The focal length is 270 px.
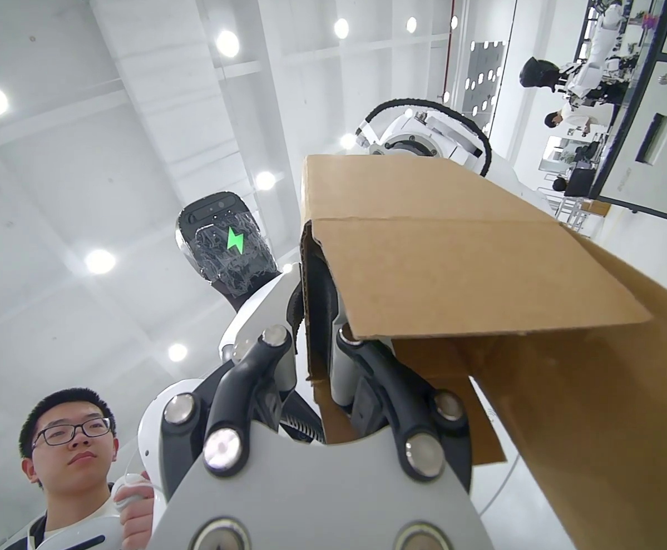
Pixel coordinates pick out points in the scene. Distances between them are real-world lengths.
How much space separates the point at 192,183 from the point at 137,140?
69.0 centimetres

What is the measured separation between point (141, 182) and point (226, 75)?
5.385ft

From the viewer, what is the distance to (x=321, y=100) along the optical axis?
3909mm

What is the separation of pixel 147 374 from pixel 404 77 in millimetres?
6650

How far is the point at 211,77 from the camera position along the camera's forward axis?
2868mm

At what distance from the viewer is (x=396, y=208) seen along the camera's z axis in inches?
4.18

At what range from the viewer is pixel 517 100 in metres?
4.921

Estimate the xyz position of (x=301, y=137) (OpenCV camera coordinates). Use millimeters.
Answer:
(-496, -2083, 3925)

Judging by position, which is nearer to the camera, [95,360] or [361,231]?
[361,231]

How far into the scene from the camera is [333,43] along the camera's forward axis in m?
3.743

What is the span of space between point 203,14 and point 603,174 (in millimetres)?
4053

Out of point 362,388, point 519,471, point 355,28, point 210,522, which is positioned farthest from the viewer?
point 355,28

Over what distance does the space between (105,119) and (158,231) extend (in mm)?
1281

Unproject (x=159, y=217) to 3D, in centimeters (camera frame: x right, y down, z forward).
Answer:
(-216.0, -71.8, 322.3)

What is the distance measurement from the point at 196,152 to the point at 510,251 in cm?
371.4

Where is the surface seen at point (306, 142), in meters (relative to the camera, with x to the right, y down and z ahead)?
(-0.429, -2.045, 4.005)

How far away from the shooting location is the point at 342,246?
0.085 m

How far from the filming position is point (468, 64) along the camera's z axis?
17.179 feet

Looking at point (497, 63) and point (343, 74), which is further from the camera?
point (497, 63)

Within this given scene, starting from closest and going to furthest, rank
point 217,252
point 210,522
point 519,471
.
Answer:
point 210,522 → point 519,471 → point 217,252

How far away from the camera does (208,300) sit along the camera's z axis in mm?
4053

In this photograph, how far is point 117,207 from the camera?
2.910m

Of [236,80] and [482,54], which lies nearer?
[236,80]
